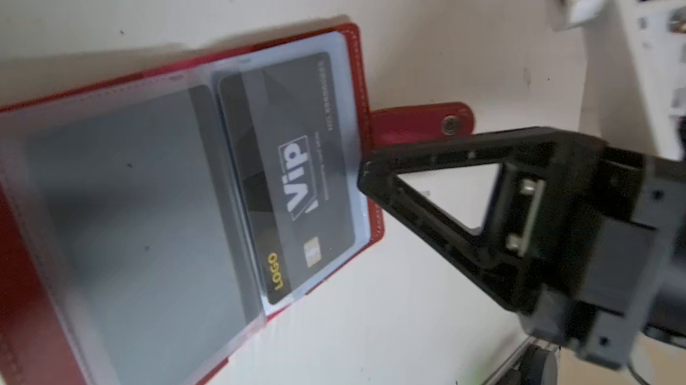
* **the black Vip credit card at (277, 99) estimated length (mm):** 90
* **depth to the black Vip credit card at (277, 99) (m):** 0.161
